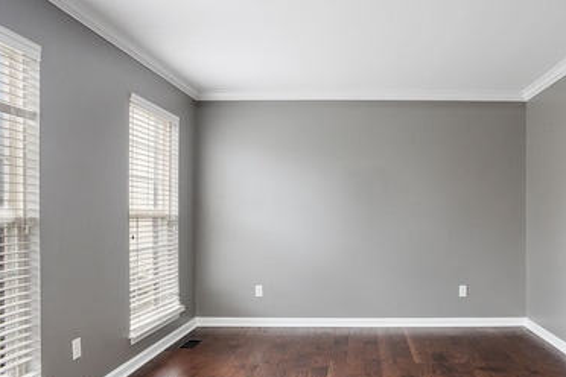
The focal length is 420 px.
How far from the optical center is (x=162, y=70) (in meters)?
3.98

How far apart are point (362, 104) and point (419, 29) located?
1.52 m

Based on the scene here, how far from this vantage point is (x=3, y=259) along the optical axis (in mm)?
2420

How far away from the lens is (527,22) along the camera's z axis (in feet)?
8.85

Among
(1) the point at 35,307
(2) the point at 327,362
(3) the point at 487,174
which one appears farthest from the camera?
(3) the point at 487,174

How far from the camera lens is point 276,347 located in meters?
3.76

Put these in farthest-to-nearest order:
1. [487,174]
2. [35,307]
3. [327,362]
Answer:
[487,174]
[327,362]
[35,307]

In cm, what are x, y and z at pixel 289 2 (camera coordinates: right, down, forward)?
(7, -111, 271)

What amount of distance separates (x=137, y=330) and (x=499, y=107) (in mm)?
3981

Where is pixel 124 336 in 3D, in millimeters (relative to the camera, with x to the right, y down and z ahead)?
(-1147, 1115, 3274)

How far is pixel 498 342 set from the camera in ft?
11.5

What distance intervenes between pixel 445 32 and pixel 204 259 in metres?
3.17

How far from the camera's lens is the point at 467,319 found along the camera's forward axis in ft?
13.2

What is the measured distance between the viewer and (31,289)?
249 cm

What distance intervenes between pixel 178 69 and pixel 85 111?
4.11ft

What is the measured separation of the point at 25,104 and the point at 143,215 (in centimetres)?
131

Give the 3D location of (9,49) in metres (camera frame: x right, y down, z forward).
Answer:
(-1.34, -0.68, 2.52)

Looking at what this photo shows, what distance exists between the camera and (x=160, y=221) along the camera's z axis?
4011 mm

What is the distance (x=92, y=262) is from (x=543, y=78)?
13.1 feet

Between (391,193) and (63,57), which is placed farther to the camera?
(391,193)

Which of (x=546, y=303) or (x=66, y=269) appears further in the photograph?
(x=546, y=303)

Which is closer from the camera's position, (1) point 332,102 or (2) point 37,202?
(2) point 37,202

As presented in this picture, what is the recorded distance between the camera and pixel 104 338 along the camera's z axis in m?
3.04
